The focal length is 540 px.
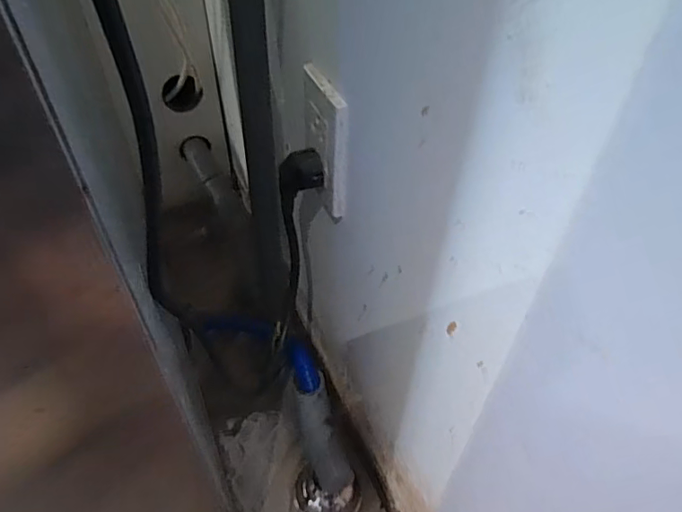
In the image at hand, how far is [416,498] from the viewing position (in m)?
0.56

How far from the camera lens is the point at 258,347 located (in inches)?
31.40

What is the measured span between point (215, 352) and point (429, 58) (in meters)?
0.59

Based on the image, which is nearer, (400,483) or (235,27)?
(235,27)

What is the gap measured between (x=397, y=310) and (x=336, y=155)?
13.9cm

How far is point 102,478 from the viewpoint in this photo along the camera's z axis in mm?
665

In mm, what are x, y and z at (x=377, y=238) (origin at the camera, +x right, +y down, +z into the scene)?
(30, -14, 447)

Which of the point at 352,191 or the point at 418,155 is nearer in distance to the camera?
the point at 418,155

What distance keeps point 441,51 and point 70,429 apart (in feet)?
2.17

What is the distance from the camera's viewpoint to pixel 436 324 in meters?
0.40

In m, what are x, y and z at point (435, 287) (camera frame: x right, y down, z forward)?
(0.066, 0.022, 0.377)

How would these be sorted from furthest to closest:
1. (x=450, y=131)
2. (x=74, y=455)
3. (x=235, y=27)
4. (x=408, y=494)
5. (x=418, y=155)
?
(x=74, y=455) → (x=408, y=494) → (x=235, y=27) → (x=418, y=155) → (x=450, y=131)

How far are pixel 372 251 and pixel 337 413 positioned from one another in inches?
13.72

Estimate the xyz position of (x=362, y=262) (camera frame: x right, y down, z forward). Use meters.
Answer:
(0.019, 0.006, 0.497)

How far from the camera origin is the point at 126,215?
73.8cm

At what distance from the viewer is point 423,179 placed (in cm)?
34.6

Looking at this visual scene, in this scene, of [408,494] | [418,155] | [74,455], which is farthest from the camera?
[74,455]

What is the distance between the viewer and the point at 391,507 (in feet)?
2.15

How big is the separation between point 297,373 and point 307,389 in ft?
0.07

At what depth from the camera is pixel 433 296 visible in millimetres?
385

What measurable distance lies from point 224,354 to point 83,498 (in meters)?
0.24

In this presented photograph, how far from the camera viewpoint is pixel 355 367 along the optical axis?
0.65 m
